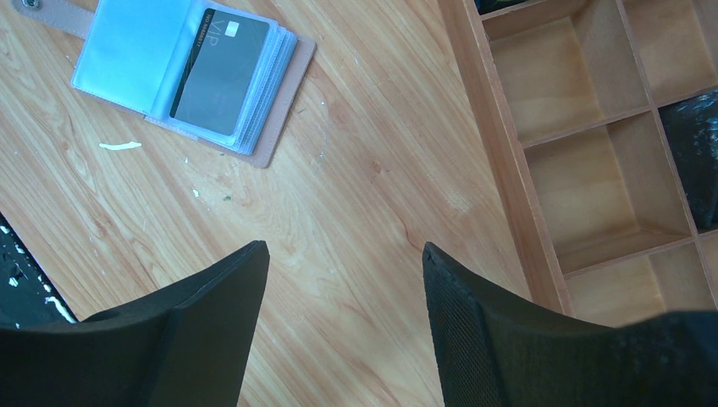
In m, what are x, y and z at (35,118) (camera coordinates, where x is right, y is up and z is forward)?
(-0.254, 0.066, 0.286)

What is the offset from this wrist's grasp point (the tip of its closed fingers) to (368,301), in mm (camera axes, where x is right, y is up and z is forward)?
(16, -56, 125)

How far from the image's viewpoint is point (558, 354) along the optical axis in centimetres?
4.8

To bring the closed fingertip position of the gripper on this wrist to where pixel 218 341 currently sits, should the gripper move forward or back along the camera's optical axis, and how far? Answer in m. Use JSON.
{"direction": "back", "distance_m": 0.051}

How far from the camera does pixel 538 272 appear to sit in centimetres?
23.9

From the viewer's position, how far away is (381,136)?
27.3cm

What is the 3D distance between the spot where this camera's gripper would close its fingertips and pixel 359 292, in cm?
13.5

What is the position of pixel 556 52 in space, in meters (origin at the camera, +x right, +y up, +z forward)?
(0.147, 0.108, 0.264)

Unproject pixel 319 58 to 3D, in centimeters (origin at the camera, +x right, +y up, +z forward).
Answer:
(-2.7, 10.8, 27.6)

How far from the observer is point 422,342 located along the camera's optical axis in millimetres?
272

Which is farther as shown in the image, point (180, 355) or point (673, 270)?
point (673, 270)

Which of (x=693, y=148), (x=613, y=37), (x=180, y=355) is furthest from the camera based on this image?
(x=613, y=37)

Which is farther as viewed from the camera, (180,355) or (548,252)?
(548,252)

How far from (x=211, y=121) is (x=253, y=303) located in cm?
17.4

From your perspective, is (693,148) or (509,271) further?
(509,271)

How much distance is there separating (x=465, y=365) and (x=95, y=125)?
0.320 meters

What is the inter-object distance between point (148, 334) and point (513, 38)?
290mm

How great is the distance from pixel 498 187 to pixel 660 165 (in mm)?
96

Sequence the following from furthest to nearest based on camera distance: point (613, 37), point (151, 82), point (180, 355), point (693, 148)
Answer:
point (151, 82), point (613, 37), point (693, 148), point (180, 355)

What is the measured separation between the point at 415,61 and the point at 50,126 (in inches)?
11.44

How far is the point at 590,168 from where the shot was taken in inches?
10.37

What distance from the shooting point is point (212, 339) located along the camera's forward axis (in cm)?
9.4

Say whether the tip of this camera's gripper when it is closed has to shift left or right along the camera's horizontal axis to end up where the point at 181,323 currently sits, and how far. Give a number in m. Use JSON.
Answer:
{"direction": "left", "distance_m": 0.031}

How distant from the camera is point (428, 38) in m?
0.272

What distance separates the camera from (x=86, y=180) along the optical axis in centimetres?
28.4

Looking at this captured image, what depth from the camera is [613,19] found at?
0.226 m

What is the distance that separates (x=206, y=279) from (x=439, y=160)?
0.206 meters
